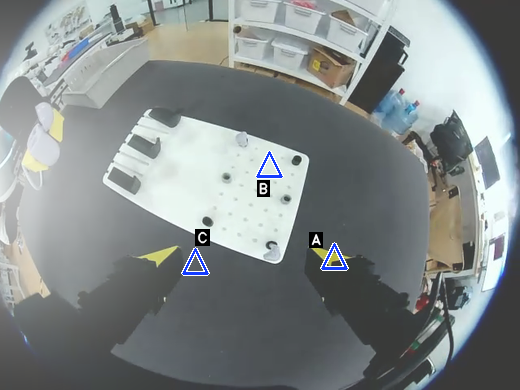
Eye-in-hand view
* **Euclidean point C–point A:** 16.4 cm
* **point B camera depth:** 23.5 cm
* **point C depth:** 19.1 cm
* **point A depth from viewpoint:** 8.9 cm
